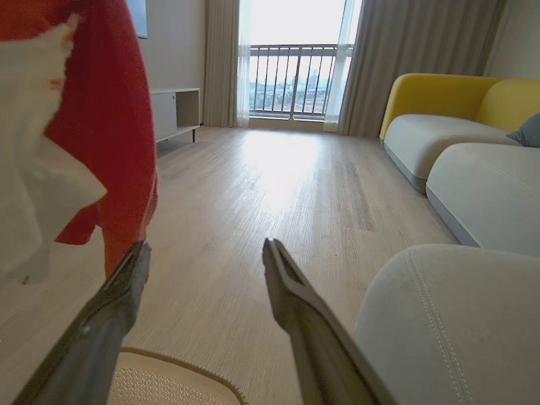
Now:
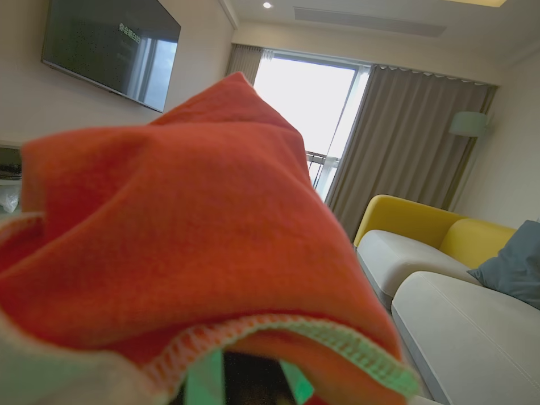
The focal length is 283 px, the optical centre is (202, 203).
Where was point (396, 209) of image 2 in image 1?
[423, 87]
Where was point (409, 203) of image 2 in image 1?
[438, 77]
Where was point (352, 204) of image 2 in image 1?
[373, 93]
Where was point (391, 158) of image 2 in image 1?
[413, 31]
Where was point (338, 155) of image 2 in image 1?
[351, 41]
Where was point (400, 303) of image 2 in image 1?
[433, 180]
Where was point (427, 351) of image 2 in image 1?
[466, 218]
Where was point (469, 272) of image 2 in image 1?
[509, 136]
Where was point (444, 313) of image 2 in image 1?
[482, 177]
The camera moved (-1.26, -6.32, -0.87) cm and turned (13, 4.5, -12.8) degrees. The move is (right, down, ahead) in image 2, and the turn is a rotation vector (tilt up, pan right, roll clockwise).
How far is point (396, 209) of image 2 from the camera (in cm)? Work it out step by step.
Match in image 1: (423, 87)
Lens distortion: too large to triangulate
Depth ~ 252.5 cm
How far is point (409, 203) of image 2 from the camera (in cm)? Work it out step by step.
Match in image 1: (438, 77)
Lens distortion: too large to triangulate
Depth ~ 247.0 cm
